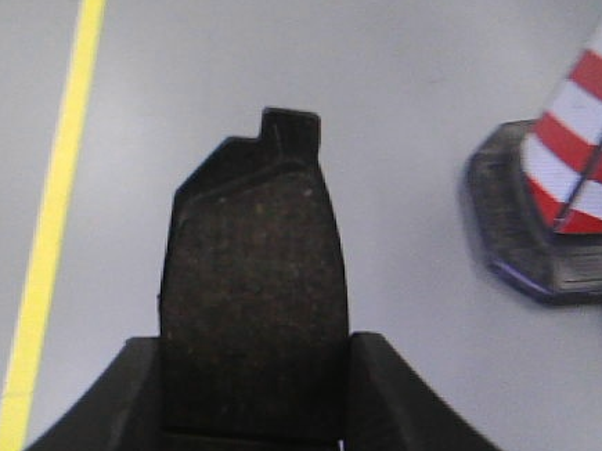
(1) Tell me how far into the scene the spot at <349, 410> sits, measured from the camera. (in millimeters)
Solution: 116
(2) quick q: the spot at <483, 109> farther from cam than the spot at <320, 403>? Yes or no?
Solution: Yes.
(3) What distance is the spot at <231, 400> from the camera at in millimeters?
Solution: 116
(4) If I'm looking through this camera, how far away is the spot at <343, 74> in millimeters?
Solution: 1431
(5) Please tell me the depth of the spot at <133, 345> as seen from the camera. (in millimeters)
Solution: 109
